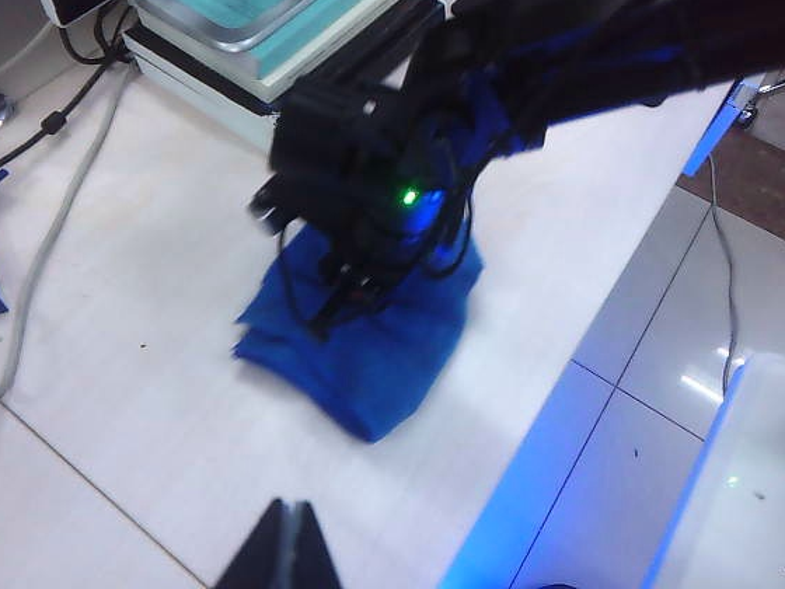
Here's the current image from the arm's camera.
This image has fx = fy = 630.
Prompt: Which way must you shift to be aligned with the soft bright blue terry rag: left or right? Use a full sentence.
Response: Relative to my fingers, the soft bright blue terry rag is on my right.

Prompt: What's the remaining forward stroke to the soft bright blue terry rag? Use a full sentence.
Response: The forward offset of the soft bright blue terry rag from the gripper's fingertips along the gripper's axis is 33.4 cm.

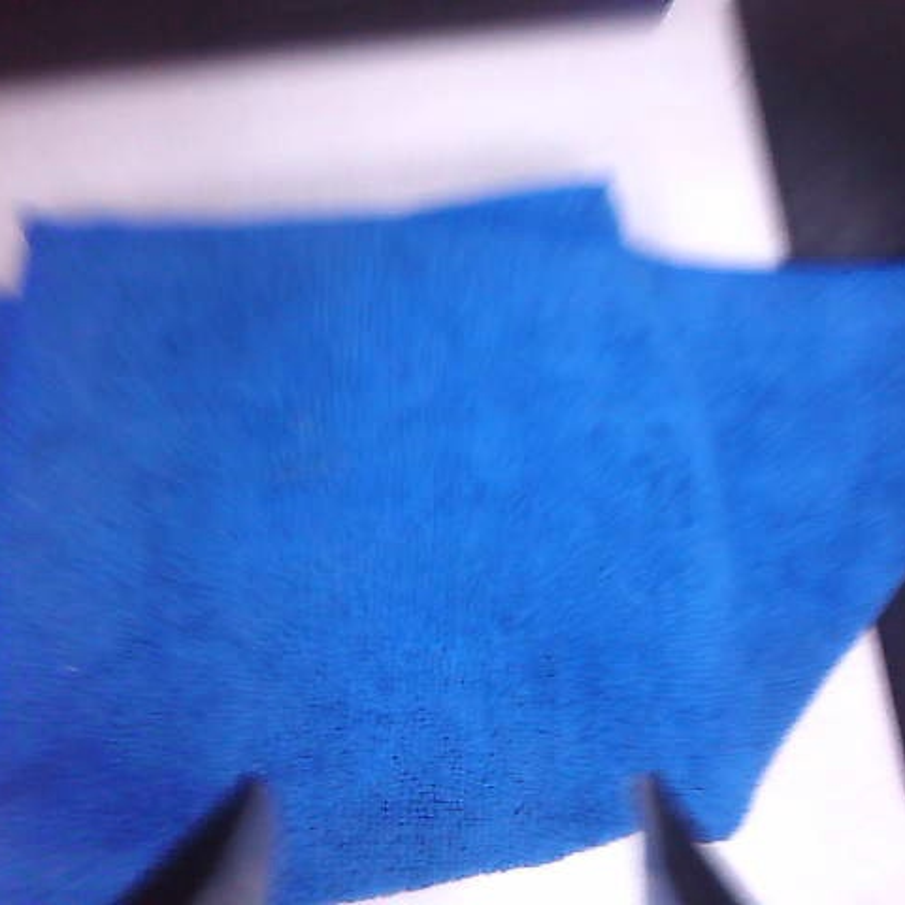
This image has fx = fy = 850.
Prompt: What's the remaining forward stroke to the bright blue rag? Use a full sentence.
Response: The forward offset of the bright blue rag from the gripper's fingertips along the gripper's axis is 10.9 cm.

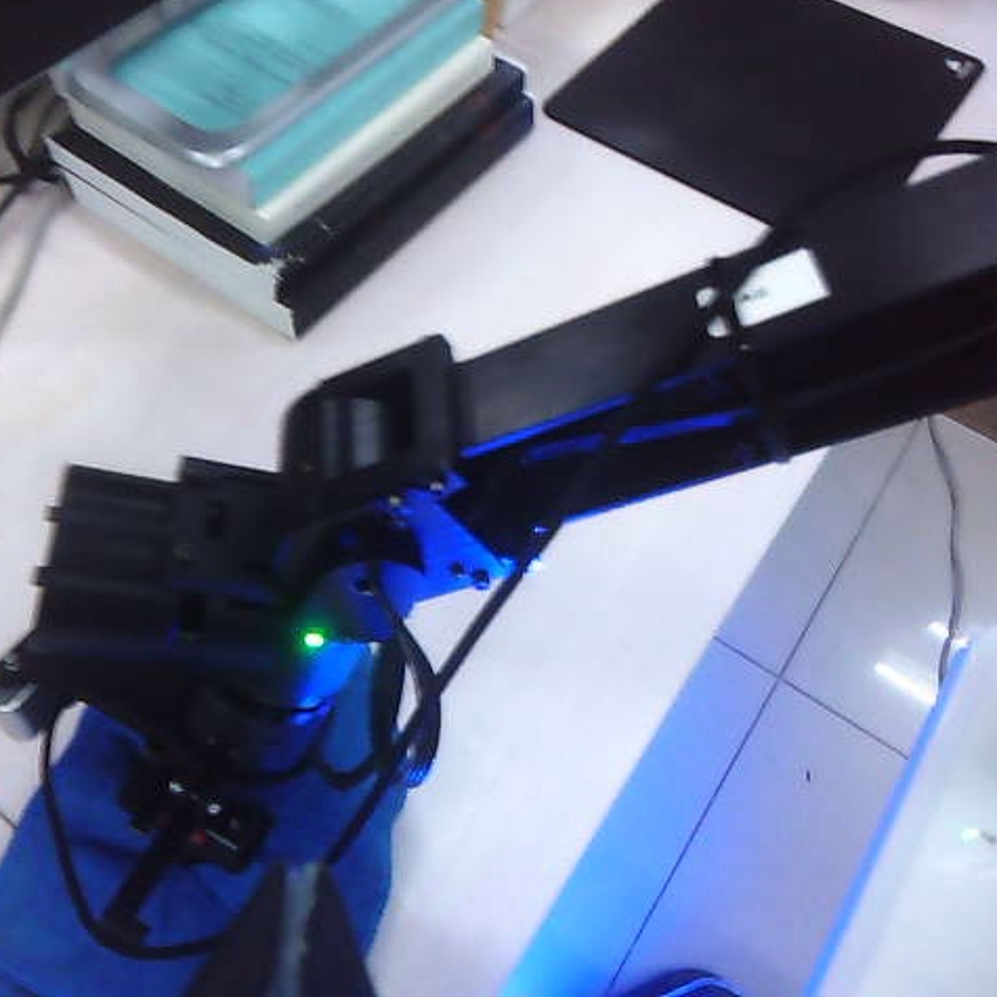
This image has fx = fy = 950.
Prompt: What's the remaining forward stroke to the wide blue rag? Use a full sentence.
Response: The forward offset of the wide blue rag from the gripper's fingertips along the gripper's axis is 20.8 cm.

